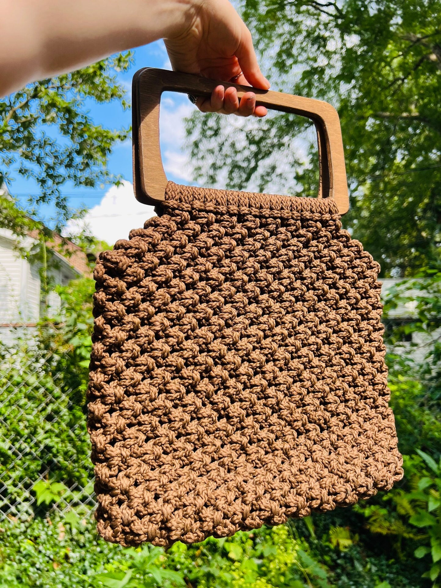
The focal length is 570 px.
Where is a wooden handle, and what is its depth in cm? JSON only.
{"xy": [204, 87], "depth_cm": 51.6}
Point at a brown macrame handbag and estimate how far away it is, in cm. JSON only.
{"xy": [236, 351], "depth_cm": 50.5}
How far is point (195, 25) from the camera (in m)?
0.524
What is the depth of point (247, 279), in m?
0.518
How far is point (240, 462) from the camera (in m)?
0.490
